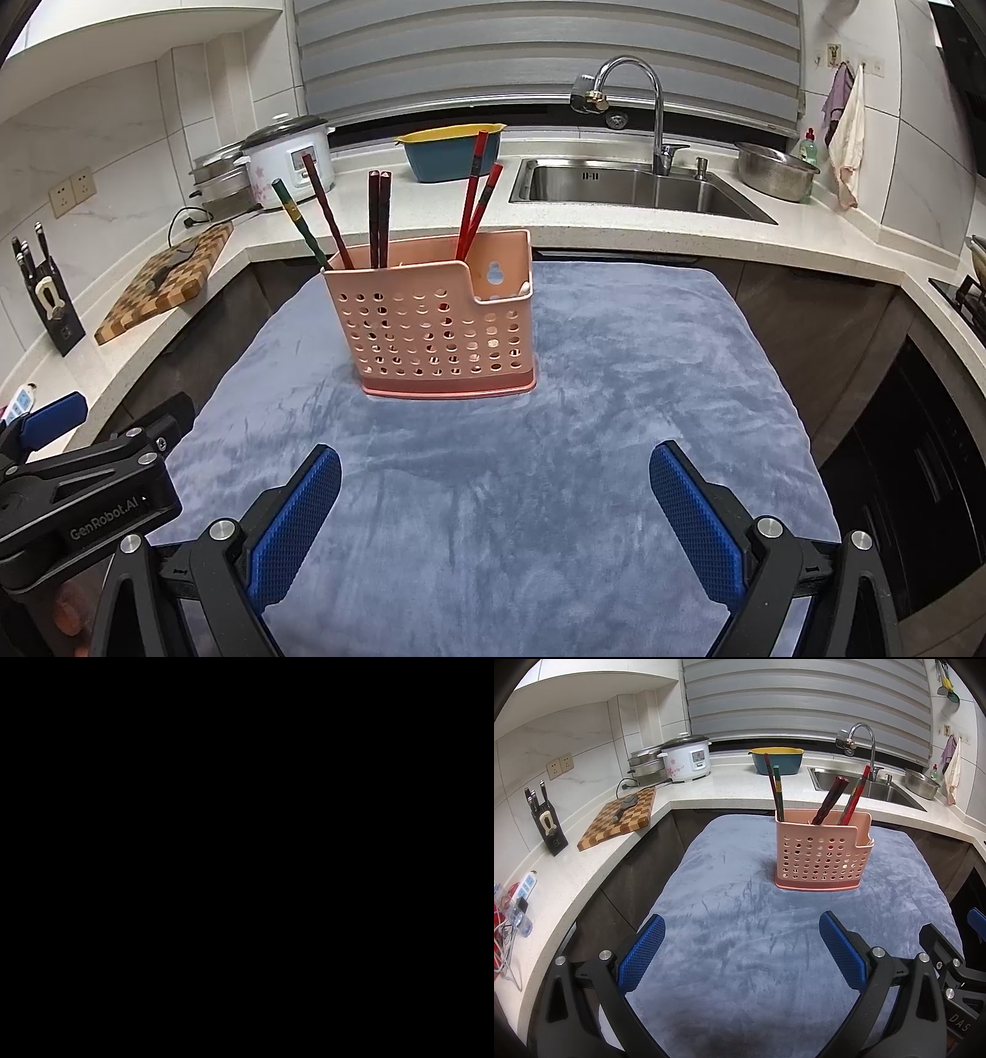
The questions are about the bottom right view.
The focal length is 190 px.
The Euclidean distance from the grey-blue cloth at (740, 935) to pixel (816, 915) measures 139 millimeters.
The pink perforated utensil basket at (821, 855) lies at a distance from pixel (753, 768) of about 819 millimeters.
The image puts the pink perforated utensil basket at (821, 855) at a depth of 302 millimeters.
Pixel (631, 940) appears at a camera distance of 74 millimeters.
